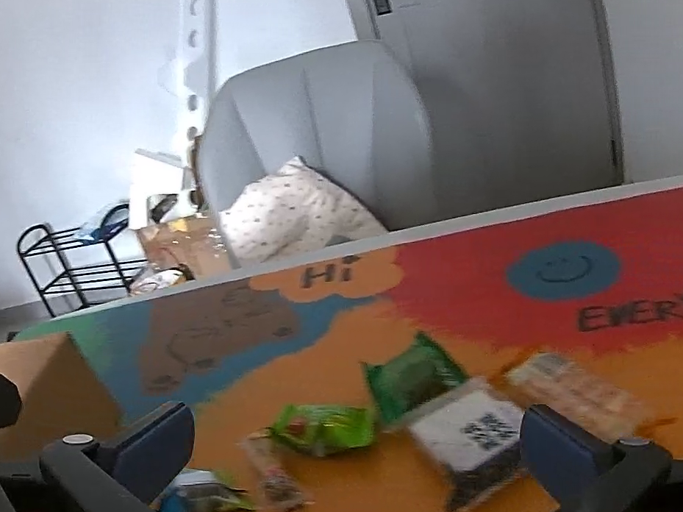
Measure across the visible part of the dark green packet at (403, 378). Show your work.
Real span ≈ 5.3 cm
Endpoints: (372, 396), (448, 355)
Span in the image = √((448 - 372)² + (396 - 355)²) = 86 px
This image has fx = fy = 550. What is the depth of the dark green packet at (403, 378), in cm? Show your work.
Depth = focal length · real span / span in the image = 550 · 5.3 / 86 = 33.9 cm
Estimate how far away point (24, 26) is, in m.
1.847
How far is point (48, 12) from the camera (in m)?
1.811
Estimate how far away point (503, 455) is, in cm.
25.1
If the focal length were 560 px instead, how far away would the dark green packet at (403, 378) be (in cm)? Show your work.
Depth = focal length · real span / span in the image = 560 · 5.3 / 86 = 34.5 cm
